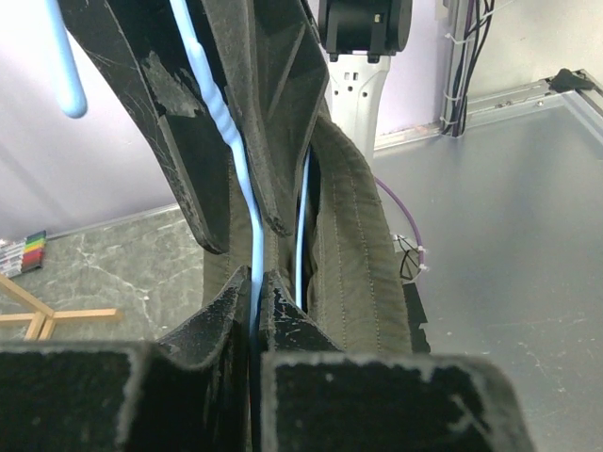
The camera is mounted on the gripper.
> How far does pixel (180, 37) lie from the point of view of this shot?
around 145 mm
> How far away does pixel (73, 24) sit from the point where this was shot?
around 124 mm
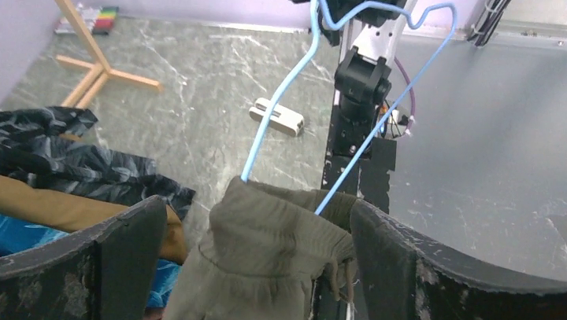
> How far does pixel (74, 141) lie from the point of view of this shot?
around 576 mm
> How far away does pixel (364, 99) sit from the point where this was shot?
around 551 mm
